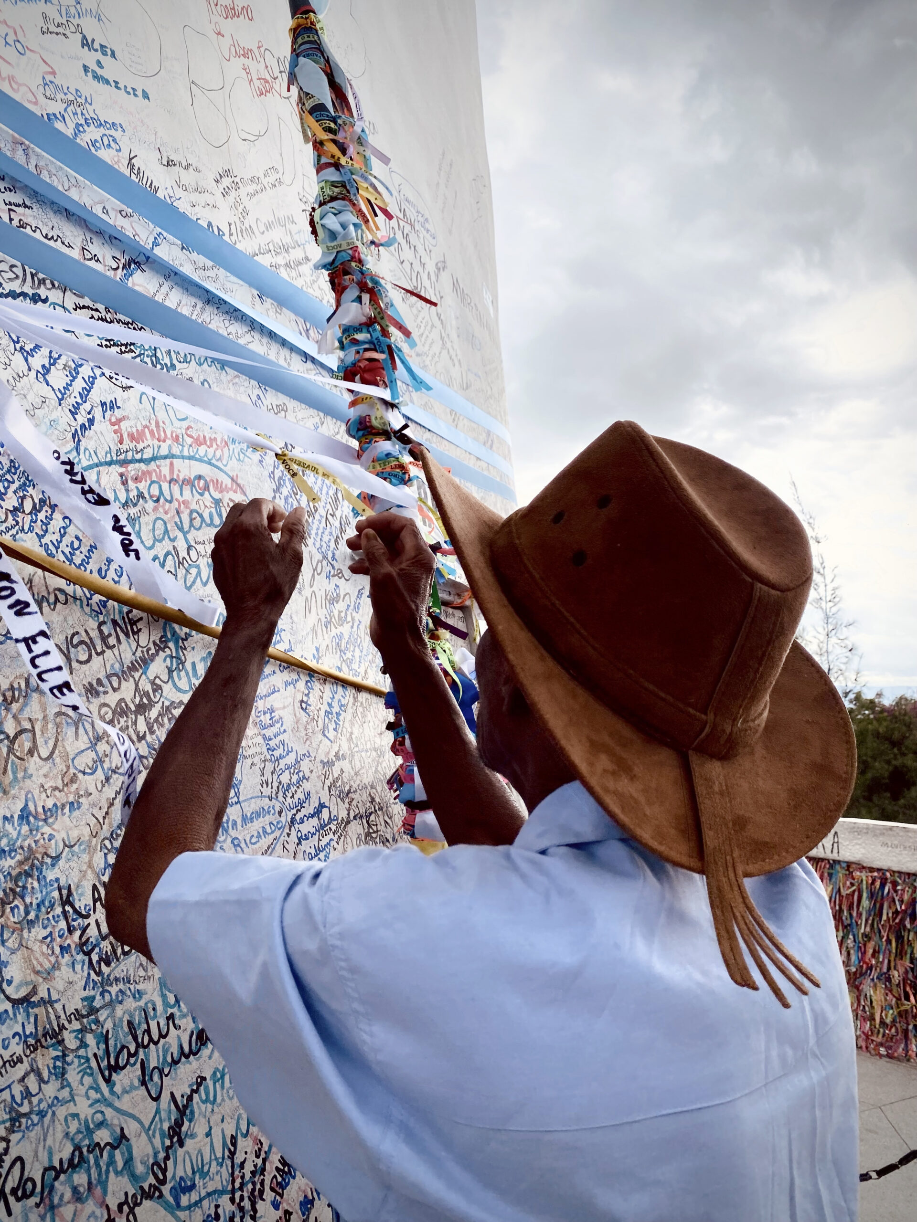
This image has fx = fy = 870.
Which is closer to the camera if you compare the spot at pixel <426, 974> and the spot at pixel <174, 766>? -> The spot at pixel <426, 974>.
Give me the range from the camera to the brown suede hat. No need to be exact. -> 56cm.
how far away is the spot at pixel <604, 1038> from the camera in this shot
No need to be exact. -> 50cm.
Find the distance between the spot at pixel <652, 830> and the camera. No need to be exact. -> 54cm.
